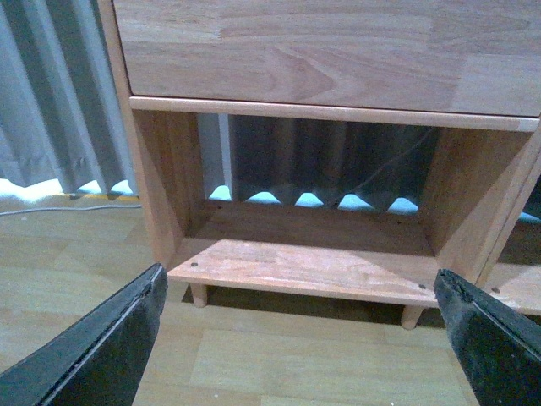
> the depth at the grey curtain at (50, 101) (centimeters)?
Maybe 94.8 centimeters.
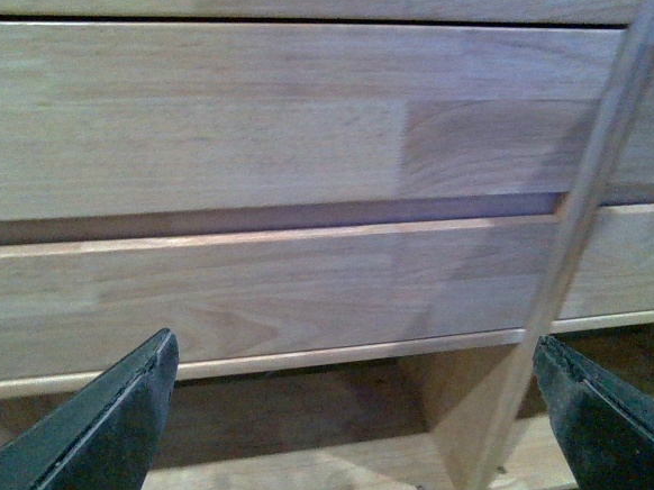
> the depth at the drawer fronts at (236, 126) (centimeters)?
Maybe 31.7 centimeters.
